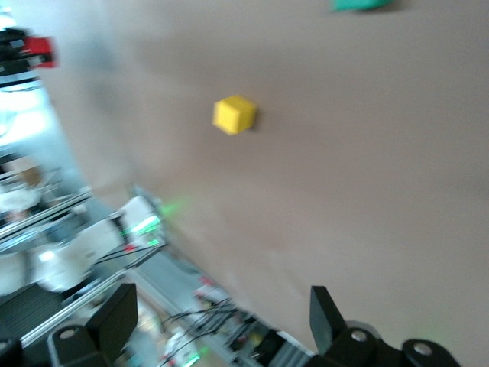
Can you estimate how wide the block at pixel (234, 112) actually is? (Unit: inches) The block at pixel (234, 112) is roughly 3.0 inches across.
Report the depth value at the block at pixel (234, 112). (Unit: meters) The block at pixel (234, 112) is at a depth of 0.512 meters.
